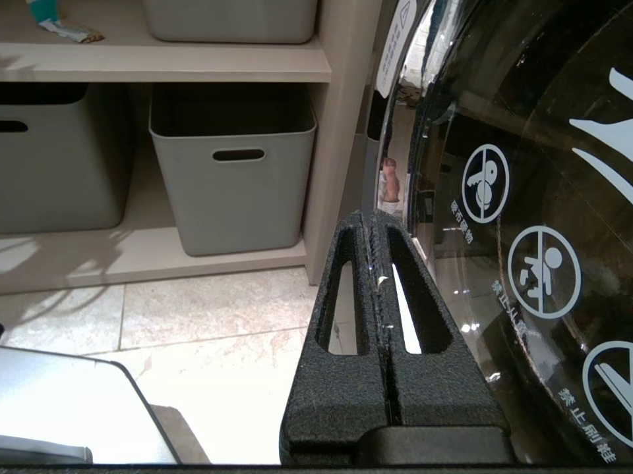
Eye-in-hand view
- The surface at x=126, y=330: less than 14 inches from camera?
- No
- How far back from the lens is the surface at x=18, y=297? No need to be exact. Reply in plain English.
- About 33 inches.
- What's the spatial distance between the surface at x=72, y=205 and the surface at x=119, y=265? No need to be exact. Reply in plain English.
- Approximately 6 inches.
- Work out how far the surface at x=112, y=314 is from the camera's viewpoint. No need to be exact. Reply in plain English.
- Its depth is about 32 inches.
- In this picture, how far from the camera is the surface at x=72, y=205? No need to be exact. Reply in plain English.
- Maybe 33 inches.
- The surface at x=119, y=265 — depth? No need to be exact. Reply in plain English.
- I'd say 34 inches.
